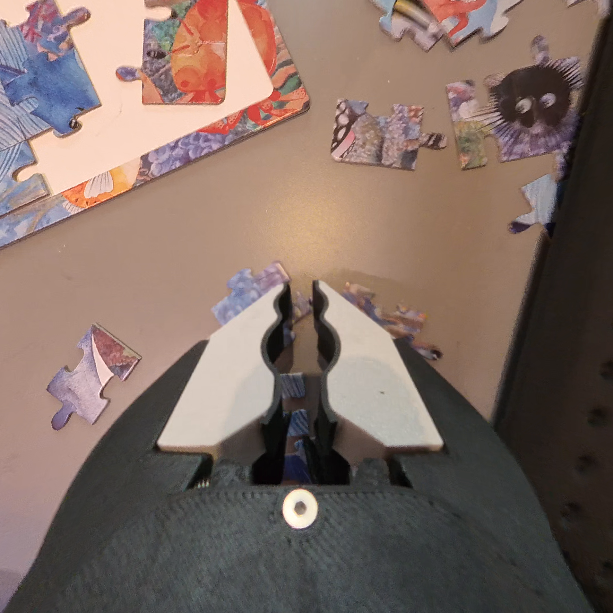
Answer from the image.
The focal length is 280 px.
Operator: How far away from the viewer does the point at (512, 27) sit? Answer in a sentence.
Robot: The scene depth at the point at (512, 27) is 157 mm.
Operator: Checking: how far is the point at (255, 412) from my camera right now? Answer in a sentence.
Robot: The point at (255, 412) has a depth from the camera of 69 mm.
Operator: Could you estimate how far the point at (116, 27) is from the camera? Answer in a sentence.
Robot: The scene depth at the point at (116, 27) is 161 mm.
Operator: Compute the depth of the point at (499, 384) in camera coordinates. Answer in a sentence.
Robot: Measured from the camera, the point at (499, 384) is 149 mm away.
Operator: What is the direct line distance between the point at (500, 250) and the point at (558, 488)? Answer in a sentence.
Robot: From the point at (500, 250) to the point at (558, 488) it is 116 mm.
Operator: The point at (116, 27) to the point at (499, 384), how far? Answer in a sentence.
Robot: The 3D distance between the point at (116, 27) and the point at (499, 384) comes to 289 mm.
